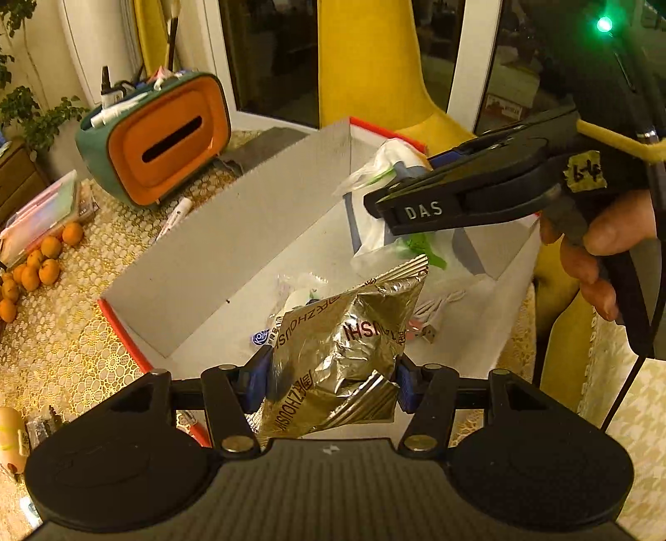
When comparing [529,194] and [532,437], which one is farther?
[529,194]

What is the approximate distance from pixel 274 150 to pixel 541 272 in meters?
0.598

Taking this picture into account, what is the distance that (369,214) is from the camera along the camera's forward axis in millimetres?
188

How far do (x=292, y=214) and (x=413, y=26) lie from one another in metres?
0.359

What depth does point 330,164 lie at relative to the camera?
1.010 ft

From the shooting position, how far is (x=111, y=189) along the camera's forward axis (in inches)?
12.89

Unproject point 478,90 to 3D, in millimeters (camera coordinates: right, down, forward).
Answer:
(431, -542, 714)

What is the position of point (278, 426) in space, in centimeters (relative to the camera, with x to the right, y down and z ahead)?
(-2.0, 5.8, 11.1)

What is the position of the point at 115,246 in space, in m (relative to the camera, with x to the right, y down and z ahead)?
(-0.285, -0.040, 0.342)

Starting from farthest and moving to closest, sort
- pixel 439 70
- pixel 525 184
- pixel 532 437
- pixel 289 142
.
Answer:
1. pixel 439 70
2. pixel 289 142
3. pixel 525 184
4. pixel 532 437

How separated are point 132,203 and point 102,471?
0.369 m

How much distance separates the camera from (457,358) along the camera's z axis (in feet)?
0.837

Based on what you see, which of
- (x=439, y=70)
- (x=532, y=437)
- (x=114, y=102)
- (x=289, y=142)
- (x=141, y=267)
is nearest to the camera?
(x=532, y=437)

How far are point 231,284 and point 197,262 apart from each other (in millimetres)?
55

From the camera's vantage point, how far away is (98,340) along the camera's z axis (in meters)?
0.265

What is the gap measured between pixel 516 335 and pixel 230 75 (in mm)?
1524

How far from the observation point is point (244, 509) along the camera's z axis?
40 mm

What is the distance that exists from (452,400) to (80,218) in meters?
0.517

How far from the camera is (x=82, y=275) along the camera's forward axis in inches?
12.51

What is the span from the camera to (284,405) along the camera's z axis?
10.9 centimetres

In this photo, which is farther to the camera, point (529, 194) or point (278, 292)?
point (278, 292)

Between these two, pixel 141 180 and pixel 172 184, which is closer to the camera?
pixel 141 180

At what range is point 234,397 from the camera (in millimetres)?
80
